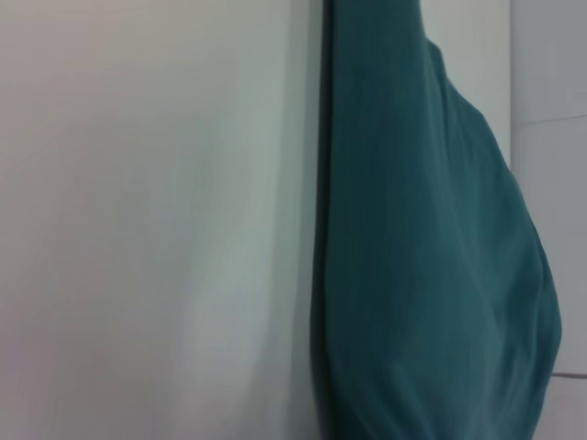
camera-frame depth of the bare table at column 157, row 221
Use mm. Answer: 131 mm
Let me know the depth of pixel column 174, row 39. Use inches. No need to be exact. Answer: 6 in
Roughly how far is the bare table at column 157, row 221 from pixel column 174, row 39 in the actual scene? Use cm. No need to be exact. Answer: 5 cm
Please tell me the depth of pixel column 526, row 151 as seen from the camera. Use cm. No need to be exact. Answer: 84 cm
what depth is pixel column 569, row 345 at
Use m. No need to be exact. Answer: 0.72 m
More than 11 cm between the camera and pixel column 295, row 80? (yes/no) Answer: yes
